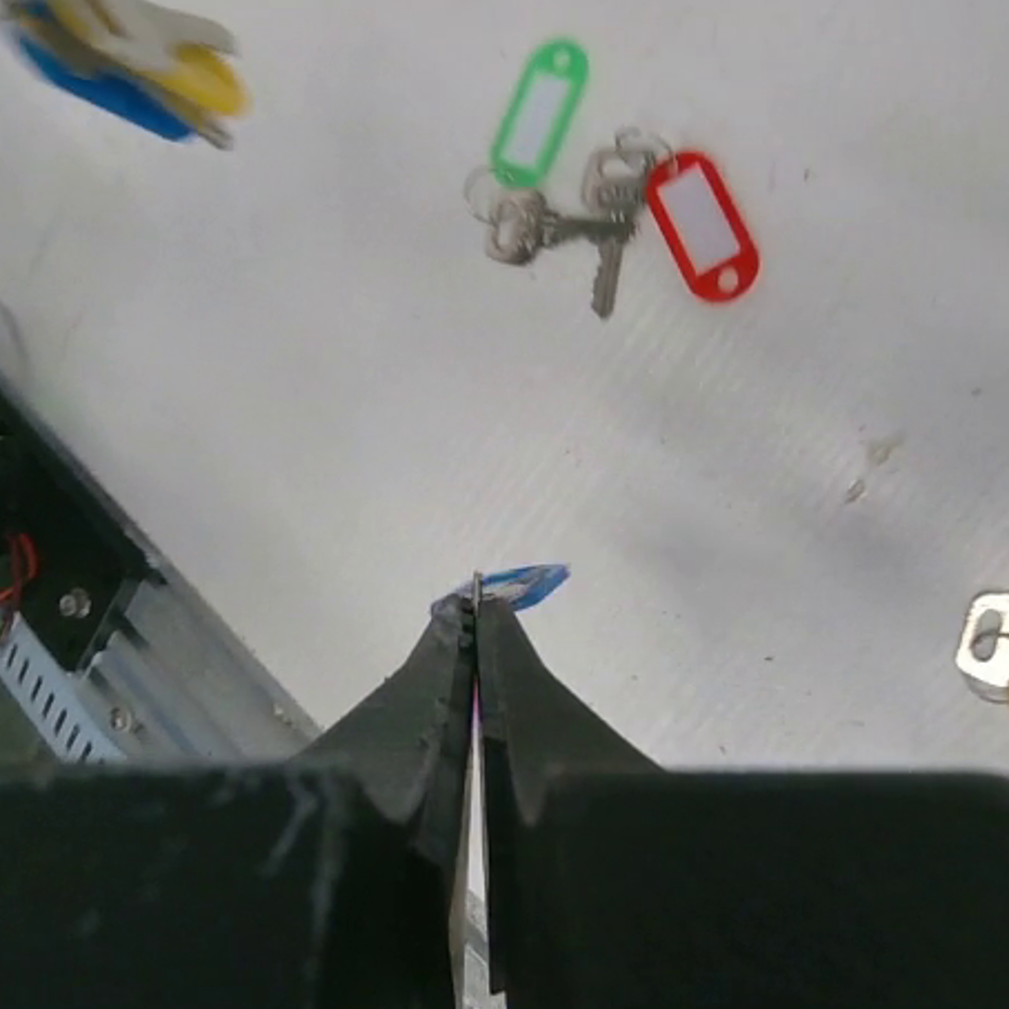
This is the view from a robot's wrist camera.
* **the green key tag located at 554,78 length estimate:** 5 centimetres
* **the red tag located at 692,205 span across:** 2 centimetres
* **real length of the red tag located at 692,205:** 5 centimetres
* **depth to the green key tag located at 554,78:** 28 centimetres
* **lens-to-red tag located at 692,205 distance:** 26 centimetres
